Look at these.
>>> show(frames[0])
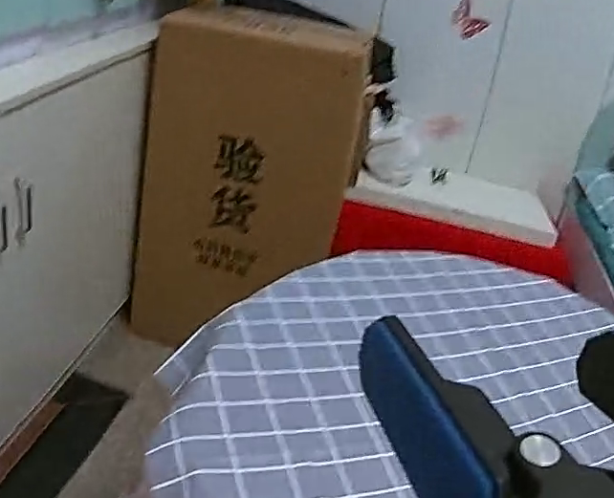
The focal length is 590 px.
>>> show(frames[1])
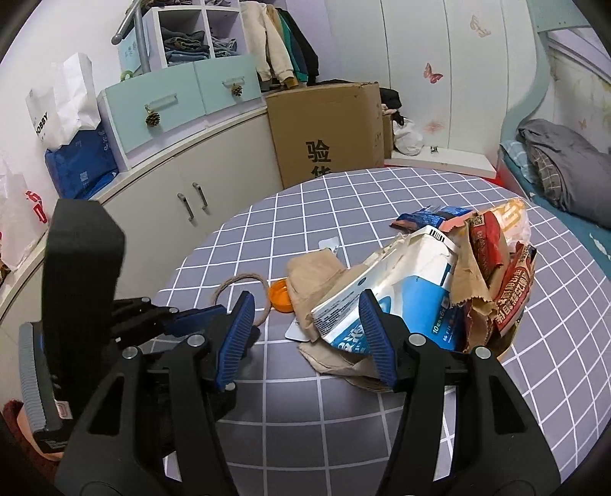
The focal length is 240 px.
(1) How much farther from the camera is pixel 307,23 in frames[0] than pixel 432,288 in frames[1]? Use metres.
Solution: 1.2 m
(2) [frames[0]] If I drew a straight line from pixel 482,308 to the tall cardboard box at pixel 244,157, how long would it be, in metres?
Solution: about 0.7 m
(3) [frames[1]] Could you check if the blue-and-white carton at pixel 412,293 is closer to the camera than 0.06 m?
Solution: no
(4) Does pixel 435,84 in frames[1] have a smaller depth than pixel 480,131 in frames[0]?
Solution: yes
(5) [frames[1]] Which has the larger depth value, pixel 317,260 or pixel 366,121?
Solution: pixel 366,121
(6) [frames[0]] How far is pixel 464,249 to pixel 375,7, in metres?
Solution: about 0.8 m
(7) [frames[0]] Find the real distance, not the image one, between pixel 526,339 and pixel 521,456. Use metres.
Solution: about 0.6 m
